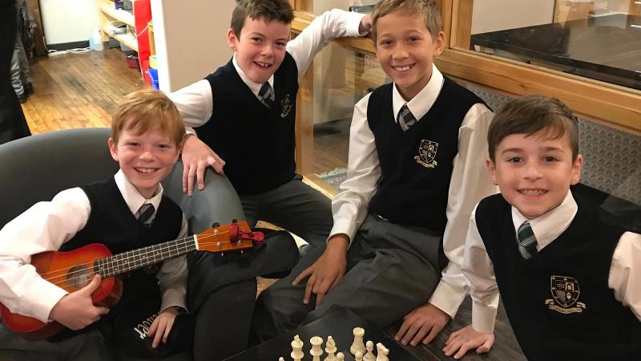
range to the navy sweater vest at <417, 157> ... 1.98 metres
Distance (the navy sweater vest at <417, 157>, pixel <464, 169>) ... 0.11 metres
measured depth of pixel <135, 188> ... 1.85 metres
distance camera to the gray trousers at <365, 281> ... 1.96 metres
